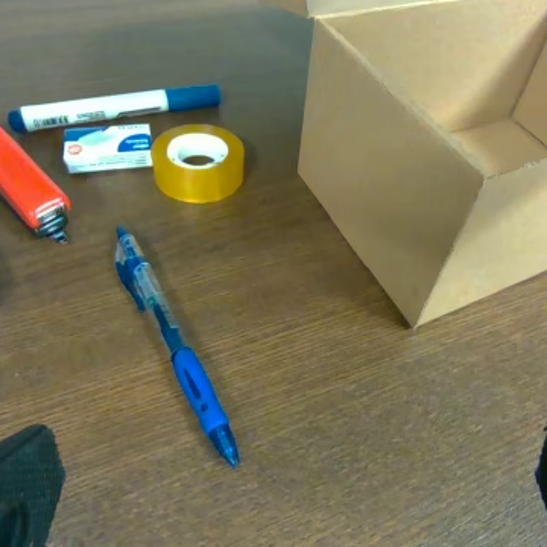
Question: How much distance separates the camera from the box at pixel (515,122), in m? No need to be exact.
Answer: 0.39 metres

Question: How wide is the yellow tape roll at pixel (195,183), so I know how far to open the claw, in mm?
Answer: 53 millimetres

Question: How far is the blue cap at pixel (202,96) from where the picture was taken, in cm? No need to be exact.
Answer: 35 centimetres

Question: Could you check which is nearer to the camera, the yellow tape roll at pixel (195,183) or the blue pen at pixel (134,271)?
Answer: the blue pen

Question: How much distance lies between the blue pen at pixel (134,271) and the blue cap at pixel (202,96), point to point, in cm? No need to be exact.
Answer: 16 centimetres

